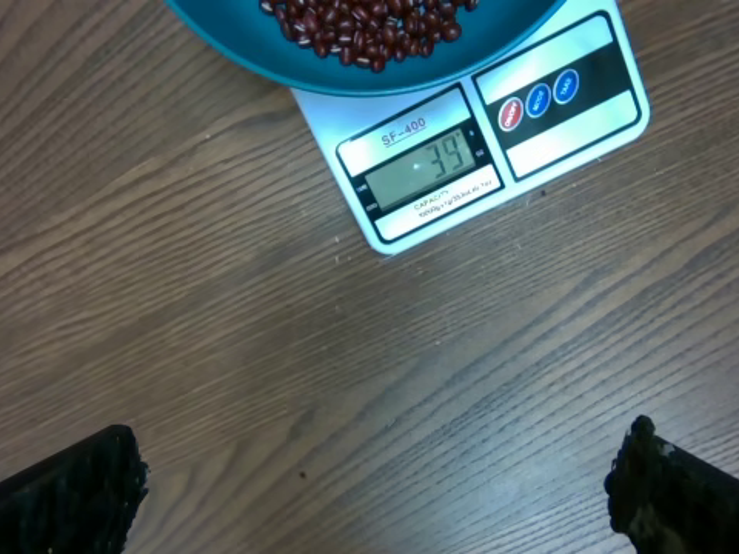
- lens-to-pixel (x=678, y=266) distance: 265 mm
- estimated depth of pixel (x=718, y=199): 257 mm
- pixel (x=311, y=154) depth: 269 mm
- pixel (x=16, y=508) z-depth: 67 mm
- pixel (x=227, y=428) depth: 301 mm
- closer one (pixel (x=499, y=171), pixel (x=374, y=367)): Pixel (x=499, y=171)
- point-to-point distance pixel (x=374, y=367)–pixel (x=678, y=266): 176 mm
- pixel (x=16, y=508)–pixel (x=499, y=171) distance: 229 mm
